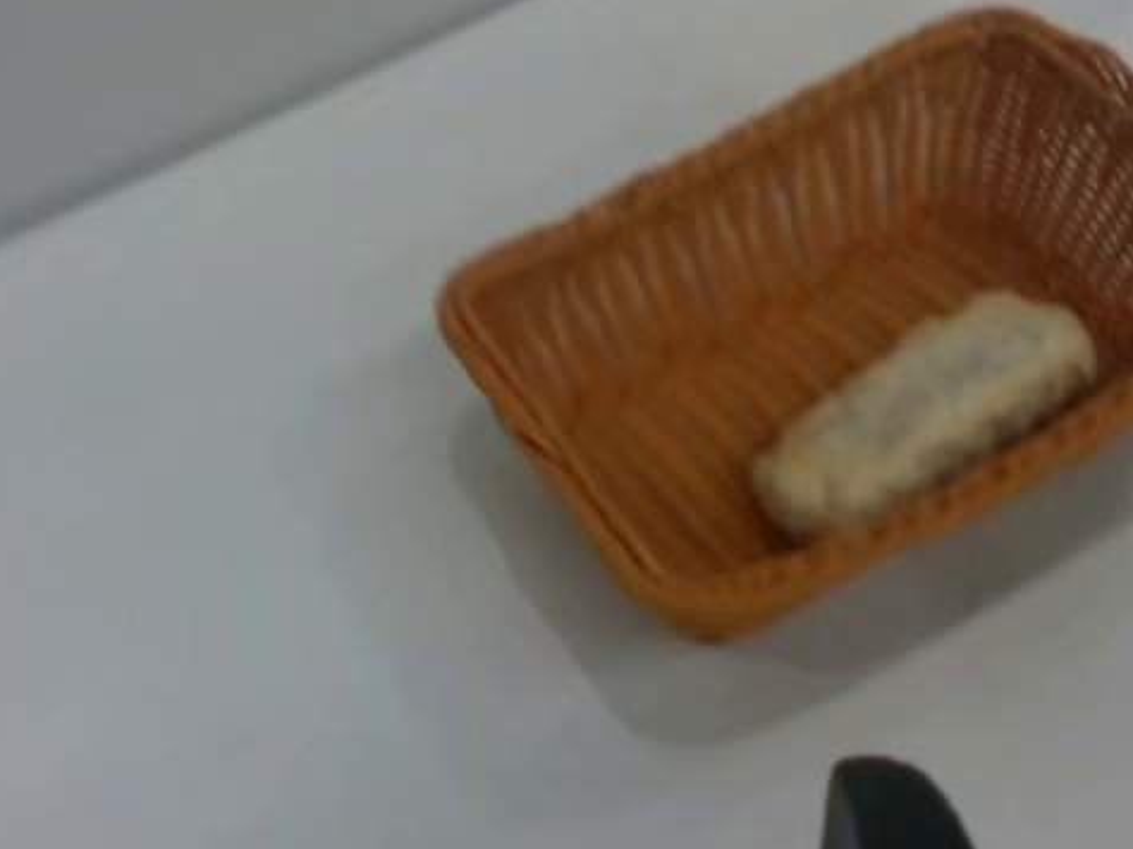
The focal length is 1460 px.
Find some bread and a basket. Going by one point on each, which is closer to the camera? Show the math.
Bread: at (931, 410), depth ~ 55.4 cm
Basket: at (560, 345), depth ~ 62.2 cm
Compare the depths: 55.4 < 62.2
Closer to the camera: bread
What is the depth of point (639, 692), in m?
0.567
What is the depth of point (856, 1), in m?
0.802
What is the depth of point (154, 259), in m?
0.762
